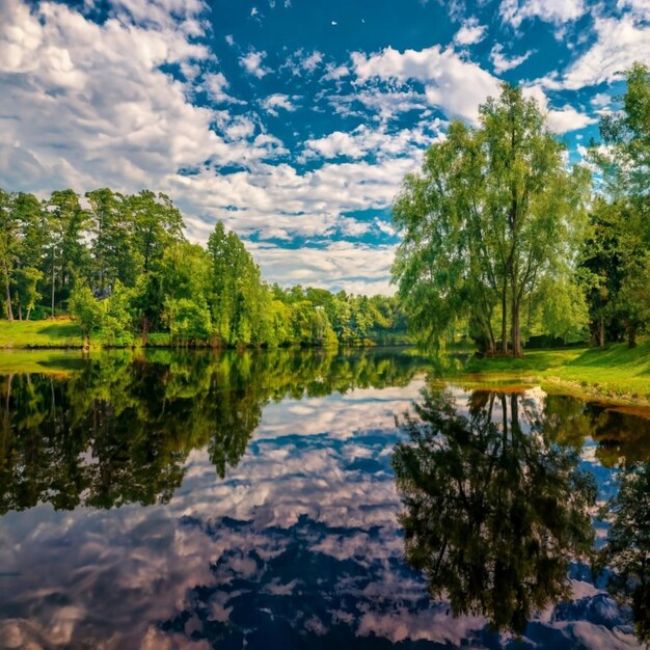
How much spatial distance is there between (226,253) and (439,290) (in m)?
48.1

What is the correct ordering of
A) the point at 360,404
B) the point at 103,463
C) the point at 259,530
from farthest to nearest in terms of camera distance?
the point at 360,404, the point at 103,463, the point at 259,530

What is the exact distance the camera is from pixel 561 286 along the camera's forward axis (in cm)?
2973

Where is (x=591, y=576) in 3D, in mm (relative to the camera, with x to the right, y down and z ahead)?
(3572, 3378, 5398)

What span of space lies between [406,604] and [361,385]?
21.0 meters

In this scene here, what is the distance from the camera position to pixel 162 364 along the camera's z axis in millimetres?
37031

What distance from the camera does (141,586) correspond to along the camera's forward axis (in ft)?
17.1

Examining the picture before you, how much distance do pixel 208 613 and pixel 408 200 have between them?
32.1 m

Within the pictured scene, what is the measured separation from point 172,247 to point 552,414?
72358mm

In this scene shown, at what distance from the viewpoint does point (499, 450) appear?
10344 mm

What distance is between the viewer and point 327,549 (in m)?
6.20

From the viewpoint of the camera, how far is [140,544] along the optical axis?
6.16 m

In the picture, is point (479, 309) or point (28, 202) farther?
point (28, 202)

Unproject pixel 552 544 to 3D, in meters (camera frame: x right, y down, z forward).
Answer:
(3.44, 3.32, 6.08)

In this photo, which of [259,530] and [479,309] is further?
[479,309]

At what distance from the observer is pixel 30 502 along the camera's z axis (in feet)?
24.8

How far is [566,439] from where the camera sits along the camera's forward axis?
11.4 m

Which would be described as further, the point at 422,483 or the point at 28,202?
the point at 28,202

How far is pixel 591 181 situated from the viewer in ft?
94.4

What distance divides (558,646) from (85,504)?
25.2 ft

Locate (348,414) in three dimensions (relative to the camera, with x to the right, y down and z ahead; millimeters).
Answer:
(952, 3661, 16406)

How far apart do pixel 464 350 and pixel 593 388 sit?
50.5 metres

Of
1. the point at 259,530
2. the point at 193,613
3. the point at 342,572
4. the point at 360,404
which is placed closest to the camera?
the point at 193,613
